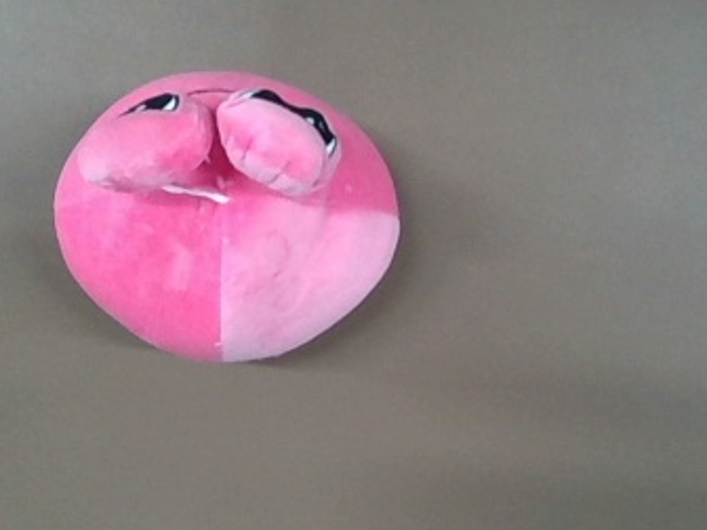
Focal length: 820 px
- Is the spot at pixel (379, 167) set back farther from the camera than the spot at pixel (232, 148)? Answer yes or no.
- yes
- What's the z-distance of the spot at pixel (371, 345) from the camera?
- 0.532 m
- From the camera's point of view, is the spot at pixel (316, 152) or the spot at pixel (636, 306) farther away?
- the spot at pixel (636, 306)
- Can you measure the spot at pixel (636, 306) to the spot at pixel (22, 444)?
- 0.416 m
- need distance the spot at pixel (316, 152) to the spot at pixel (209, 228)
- 0.073 m
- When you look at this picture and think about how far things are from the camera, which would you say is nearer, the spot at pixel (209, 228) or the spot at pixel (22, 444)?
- the spot at pixel (209, 228)
